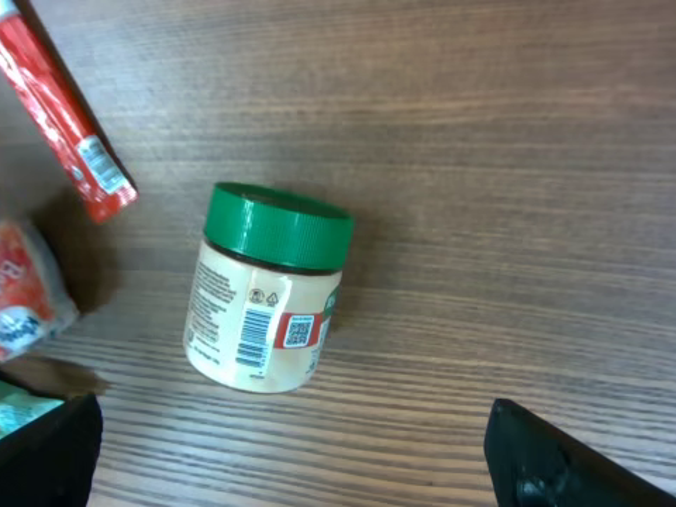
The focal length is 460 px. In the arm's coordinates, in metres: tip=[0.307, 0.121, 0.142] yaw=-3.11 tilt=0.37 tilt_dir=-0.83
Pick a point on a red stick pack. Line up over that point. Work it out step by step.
Red stick pack: at (17, 51)
Spot straight below the gripper: (365, 277)
Gap right in the image ≈ -0.201 m
Gap up in the image ≈ 0.123 m
Image right, in the arm's axes = (cos(yaw), sin(yaw)) = (cos(-3.11), sin(-3.11)) = (-1.000, -0.032)
Image up, in the arm's axes = (-sin(yaw), cos(yaw)) = (0.032, -1.000)
Move = gap right × image right + gap up × image up = -0.201 × (-1.000, -0.032) + 0.123 × (0.032, -1.000) = (0.205, -0.117) m
Goal = tip + move = (0.307, 0.121) + (0.205, -0.117) = (0.512, 0.004) m
Distance to move = √(0.205² + (-0.117)²) = 0.236 m
Lined up before the move (within 0.02 m)? 0.236 ≥ 0.02, so no
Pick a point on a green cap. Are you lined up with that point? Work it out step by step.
Green cap: at (271, 224)
Spot straight below the gripper: (365, 277)
Gap right in the image ≈ -0.032 m
Gap up in the image ≈ 0.033 m
Image right, in the arm's axes = (cos(yaw), sin(yaw)) = (cos(-3.11), sin(-3.11)) = (-1.000, -0.032)
Image up, in the arm's axes = (-sin(yaw), cos(yaw)) = (0.032, -1.000)
Move = gap right × image right + gap up × image up = -0.032 × (-1.000, -0.032) + 0.033 × (0.032, -1.000) = (0.033, -0.032) m
Goal = tip + move = (0.307, 0.121) + (0.033, -0.032) = (0.340, 0.089) m
Distance to move = √(0.033² + (-0.032)²) = 0.046 m
Lined up (within 0.02 m)? 0.046 ≥ 0.02, so no
